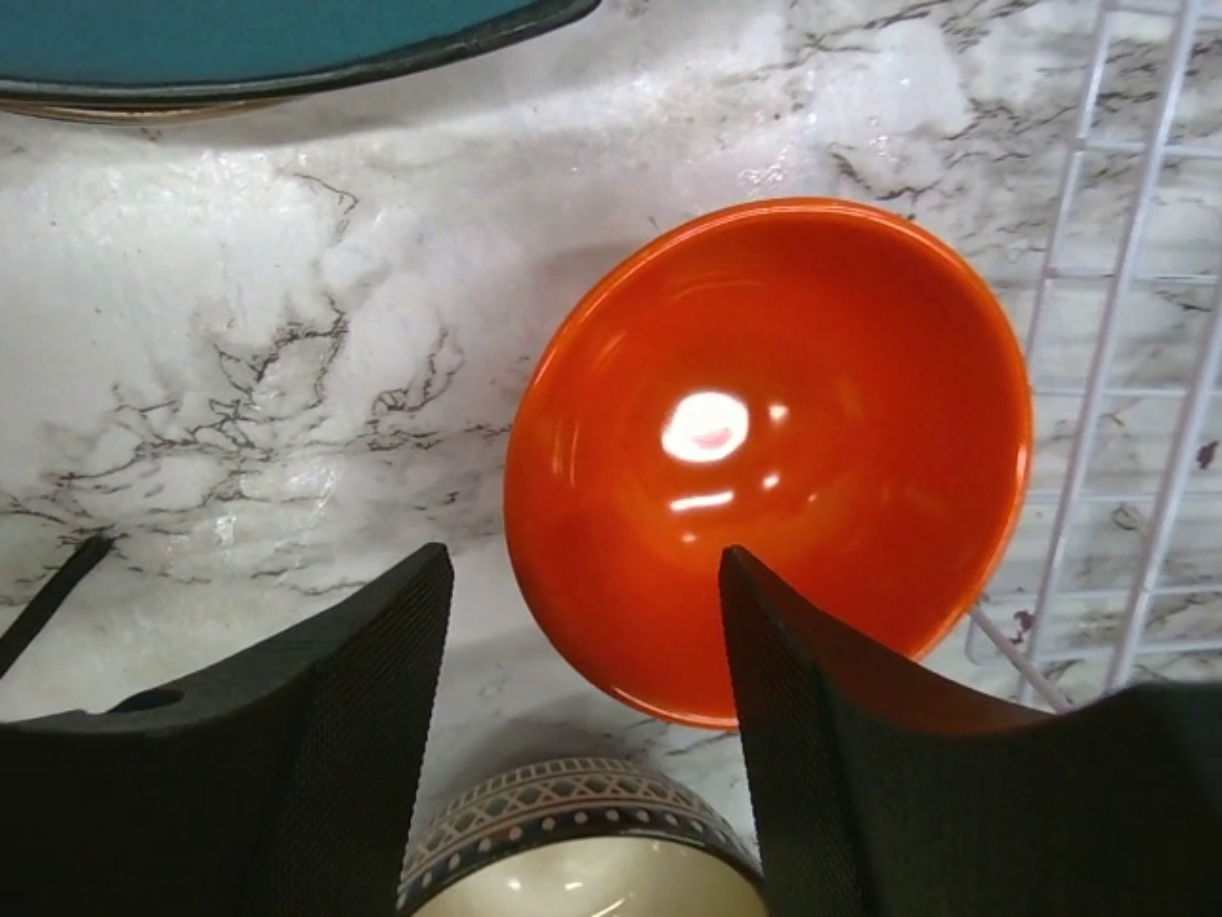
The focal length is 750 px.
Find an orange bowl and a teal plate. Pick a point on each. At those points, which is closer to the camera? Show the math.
Orange bowl: pixel (791, 383), depth ≈ 17.5 cm
Teal plate: pixel (69, 52), depth ≈ 12.0 cm
Depths: 12.0 < 17.5
Closer: teal plate
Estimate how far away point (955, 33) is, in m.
0.185
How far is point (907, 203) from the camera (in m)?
0.196
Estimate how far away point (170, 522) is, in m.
0.183
